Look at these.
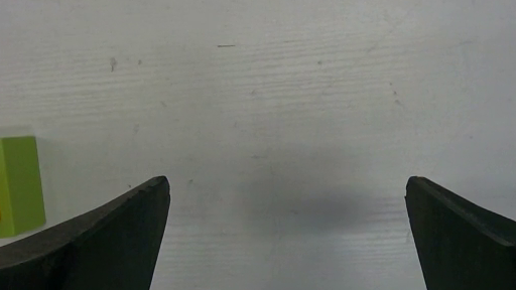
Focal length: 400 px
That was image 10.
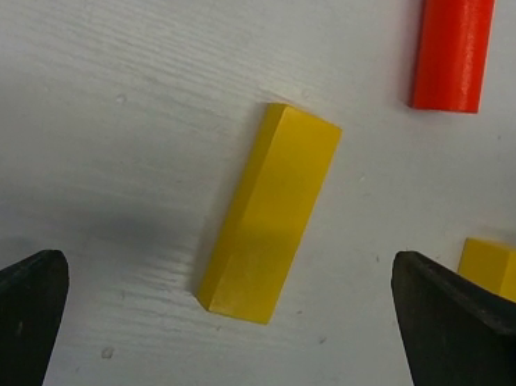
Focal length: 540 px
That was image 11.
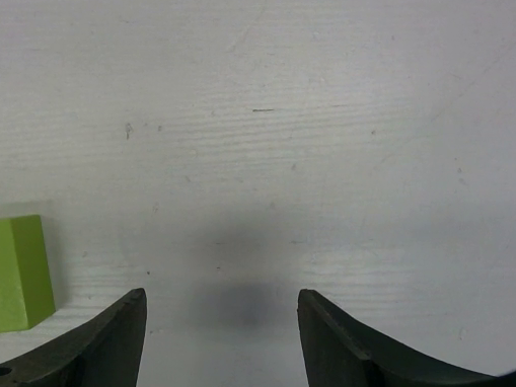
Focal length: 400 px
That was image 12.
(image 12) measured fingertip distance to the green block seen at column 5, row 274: 94mm.
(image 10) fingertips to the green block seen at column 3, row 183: 146mm.
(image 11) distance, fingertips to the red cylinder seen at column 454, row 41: 128mm.
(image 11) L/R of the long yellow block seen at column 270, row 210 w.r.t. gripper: Right.
